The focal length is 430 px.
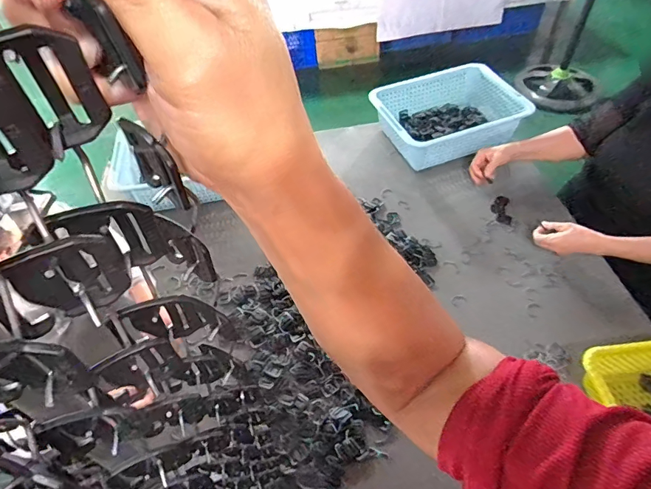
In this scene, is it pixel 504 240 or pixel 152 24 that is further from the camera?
pixel 504 240

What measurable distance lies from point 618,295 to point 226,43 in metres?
1.075

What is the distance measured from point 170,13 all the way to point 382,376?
0.229 m

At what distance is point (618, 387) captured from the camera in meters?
0.795

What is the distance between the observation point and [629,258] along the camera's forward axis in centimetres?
95.7

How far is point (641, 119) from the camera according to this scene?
96.5 cm

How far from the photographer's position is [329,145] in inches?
54.59

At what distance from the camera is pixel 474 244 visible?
3.340 ft

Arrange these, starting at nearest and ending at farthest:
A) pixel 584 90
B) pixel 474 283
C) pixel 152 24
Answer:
pixel 152 24, pixel 474 283, pixel 584 90

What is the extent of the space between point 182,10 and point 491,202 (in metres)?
1.096

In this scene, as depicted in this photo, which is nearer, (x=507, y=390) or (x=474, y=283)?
(x=507, y=390)

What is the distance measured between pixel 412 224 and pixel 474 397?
2.745 ft

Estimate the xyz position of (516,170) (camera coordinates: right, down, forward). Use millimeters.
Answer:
(499, -194, 1116)

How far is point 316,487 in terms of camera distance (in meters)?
0.712

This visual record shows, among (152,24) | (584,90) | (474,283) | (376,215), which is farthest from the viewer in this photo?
(584,90)

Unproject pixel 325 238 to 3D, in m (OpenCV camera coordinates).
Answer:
(0.000, -0.003, 0.184)

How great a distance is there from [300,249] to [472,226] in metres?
0.945

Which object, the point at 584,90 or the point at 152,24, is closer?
the point at 152,24

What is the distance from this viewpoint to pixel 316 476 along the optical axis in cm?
72.3

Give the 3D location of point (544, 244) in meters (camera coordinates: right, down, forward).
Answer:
(0.503, -0.001, 0.981)

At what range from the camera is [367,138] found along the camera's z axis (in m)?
1.309

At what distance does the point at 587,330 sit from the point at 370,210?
1.793 ft

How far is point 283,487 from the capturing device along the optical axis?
2.311 feet
